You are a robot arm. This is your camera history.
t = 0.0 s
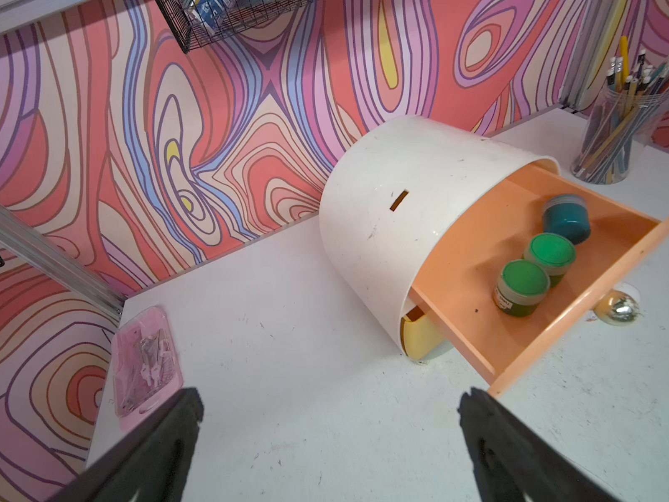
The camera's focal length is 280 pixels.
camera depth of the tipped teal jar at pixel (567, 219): 26 centimetres
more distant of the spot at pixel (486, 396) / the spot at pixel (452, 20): The spot at pixel (452, 20)
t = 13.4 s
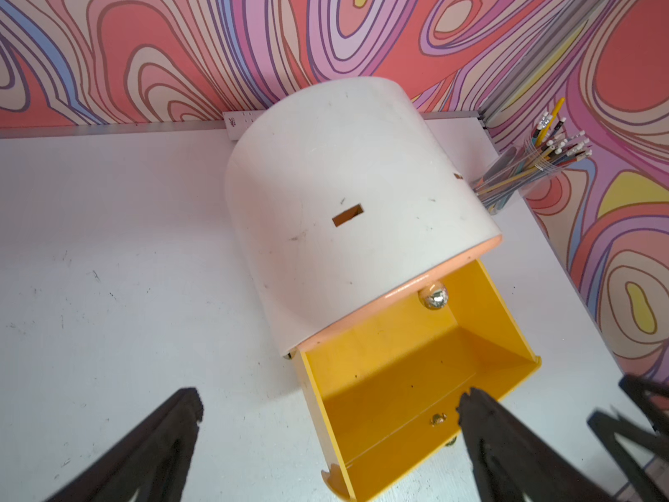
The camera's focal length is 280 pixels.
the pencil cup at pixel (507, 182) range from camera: 52 centimetres
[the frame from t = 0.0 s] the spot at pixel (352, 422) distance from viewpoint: 38 centimetres
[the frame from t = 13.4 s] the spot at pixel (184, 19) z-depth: 36 centimetres
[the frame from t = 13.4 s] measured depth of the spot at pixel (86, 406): 30 centimetres
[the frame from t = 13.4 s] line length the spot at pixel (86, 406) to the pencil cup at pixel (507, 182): 69 centimetres
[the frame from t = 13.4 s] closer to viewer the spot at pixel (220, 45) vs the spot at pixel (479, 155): The spot at pixel (220, 45)
